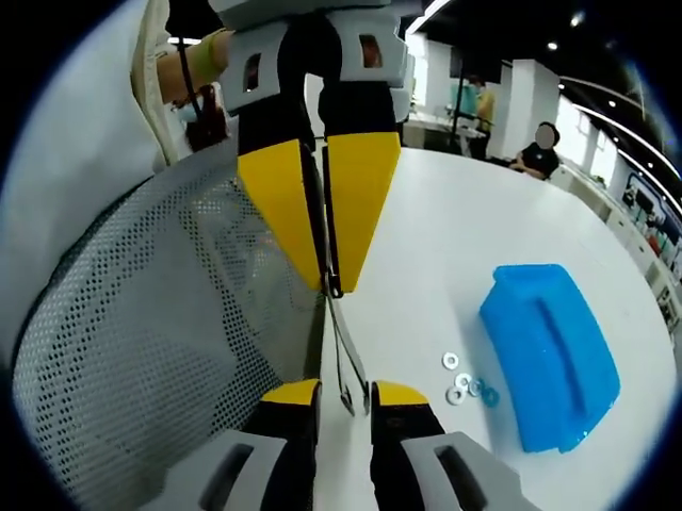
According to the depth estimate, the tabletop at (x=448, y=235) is 281 mm from the camera.
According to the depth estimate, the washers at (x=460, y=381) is 146 mm from the camera.
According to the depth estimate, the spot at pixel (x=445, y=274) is 229 mm from the camera.
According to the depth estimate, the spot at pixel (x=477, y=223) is 311 mm from the camera.
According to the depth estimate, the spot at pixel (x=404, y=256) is 250 mm from the camera.
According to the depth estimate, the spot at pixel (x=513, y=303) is 140 mm from the camera.
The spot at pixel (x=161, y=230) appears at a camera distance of 114 mm.
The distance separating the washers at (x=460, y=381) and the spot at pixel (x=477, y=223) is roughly 264 mm.
